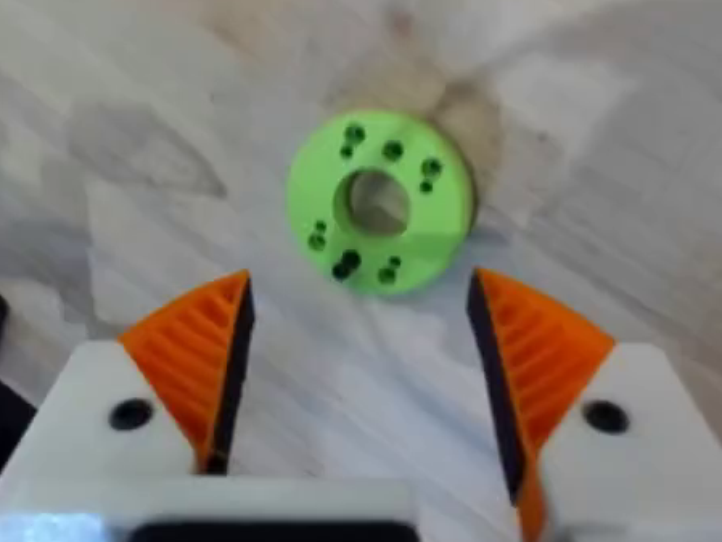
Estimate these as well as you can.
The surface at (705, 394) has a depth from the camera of 270 millimetres.
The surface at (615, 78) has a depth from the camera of 243 millimetres.
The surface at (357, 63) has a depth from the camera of 275 millimetres.
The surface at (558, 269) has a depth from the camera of 273 millimetres.
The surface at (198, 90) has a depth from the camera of 305 millimetres.
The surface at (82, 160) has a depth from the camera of 342 millimetres.
